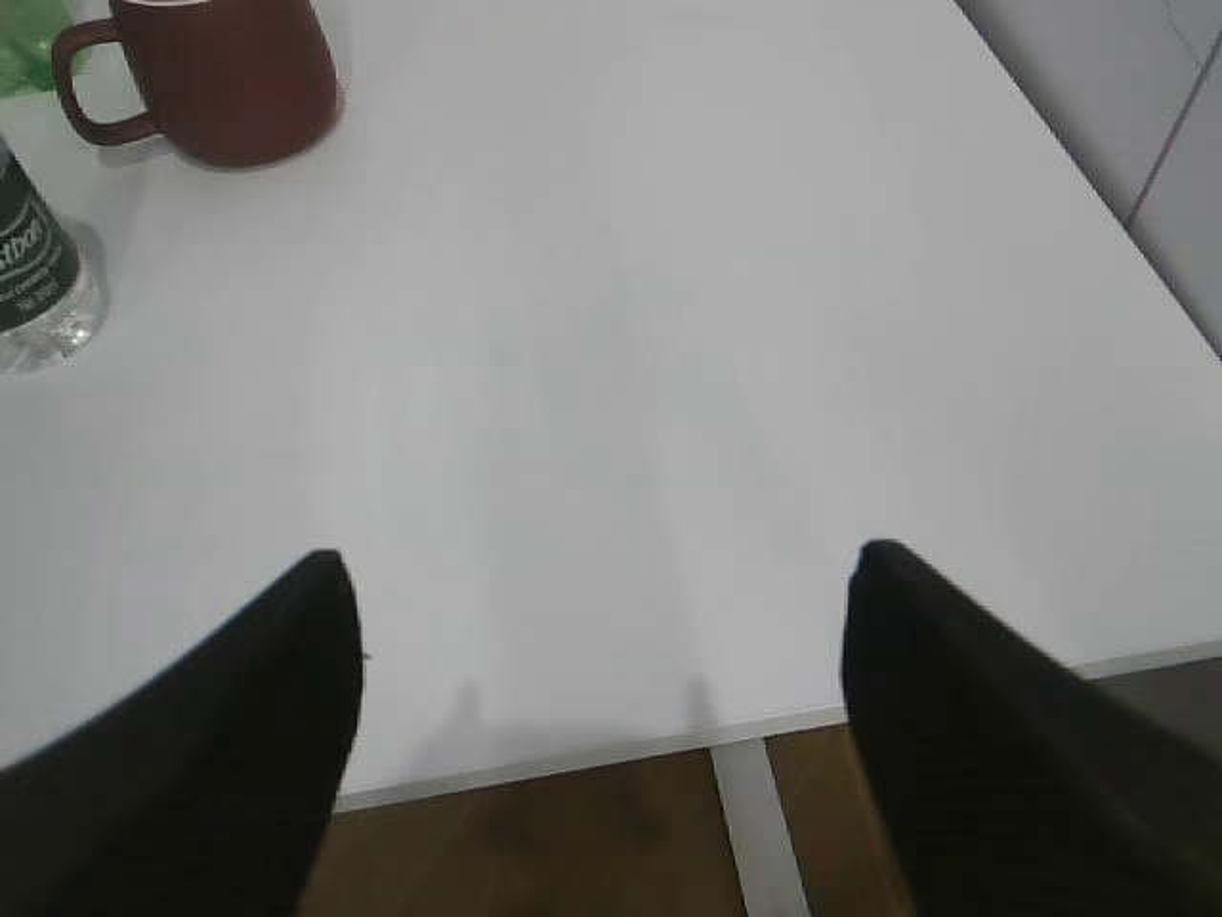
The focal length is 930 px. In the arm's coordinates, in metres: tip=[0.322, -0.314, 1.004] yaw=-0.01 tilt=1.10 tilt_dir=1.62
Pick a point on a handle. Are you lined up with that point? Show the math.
Handle: at (83, 37)
Where the gripper would land, going straight down: (667, 888)
Gap right in the image ≈ -0.201 m
Gap up in the image ≈ 0.288 m
Image right, in the arm's axes = (cos(yaw), sin(yaw)) = (cos(-0.01), sin(-0.01)) = (1.000, -0.010)
Image up, in the arm's axes = (-sin(yaw), cos(yaw)) = (0.010, 1.000)
Move = gap right × image right + gap up × image up = -0.201 × (1.000, -0.010) + 0.288 × (0.010, 1.000) = (-0.198, 0.290) m
Goal = tip + move = (0.322, -0.314) + (-0.198, 0.290) = (0.124, -0.024) m
Length of the move = √((-0.198)² + 0.290²) = 0.351 m
Lined up (within 0.02 m)? 0.351 ≥ 0.02, so no
